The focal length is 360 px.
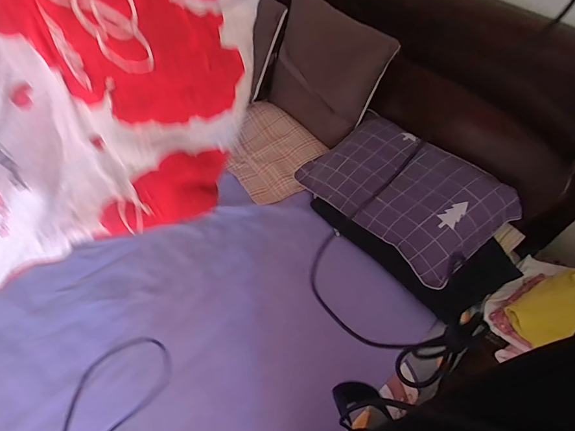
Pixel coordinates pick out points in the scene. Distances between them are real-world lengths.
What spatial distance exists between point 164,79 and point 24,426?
0.819 meters

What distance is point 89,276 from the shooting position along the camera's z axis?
1.003 metres

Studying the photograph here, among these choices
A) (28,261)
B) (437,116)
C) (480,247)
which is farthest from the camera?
(437,116)

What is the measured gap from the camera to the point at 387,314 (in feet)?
2.883

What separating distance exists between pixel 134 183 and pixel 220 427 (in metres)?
0.551

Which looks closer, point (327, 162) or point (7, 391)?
point (7, 391)

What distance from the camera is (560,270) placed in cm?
102.3

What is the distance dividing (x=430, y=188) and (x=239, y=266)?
1.883ft

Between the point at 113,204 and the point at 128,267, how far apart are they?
318mm

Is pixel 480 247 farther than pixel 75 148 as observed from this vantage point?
Yes

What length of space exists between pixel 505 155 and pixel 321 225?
23.13 inches

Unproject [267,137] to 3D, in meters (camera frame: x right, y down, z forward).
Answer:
(-0.073, -0.279, 1.327)

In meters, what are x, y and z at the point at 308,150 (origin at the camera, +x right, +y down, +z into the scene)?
(0.071, -0.223, 1.262)

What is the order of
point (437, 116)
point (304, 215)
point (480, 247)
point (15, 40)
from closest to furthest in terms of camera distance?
point (15, 40) < point (480, 247) < point (304, 215) < point (437, 116)

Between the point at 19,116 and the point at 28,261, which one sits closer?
the point at 19,116

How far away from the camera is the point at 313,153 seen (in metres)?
1.252

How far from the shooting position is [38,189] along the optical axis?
704 mm

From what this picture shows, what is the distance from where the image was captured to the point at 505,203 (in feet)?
3.222

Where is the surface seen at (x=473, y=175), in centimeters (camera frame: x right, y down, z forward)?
(51.6, -10.8, 102.4)

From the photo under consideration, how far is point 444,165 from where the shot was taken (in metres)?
1.056

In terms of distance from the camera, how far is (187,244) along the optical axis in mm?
1073

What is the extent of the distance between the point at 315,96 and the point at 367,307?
72.6 centimetres

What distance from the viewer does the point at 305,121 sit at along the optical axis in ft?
4.378
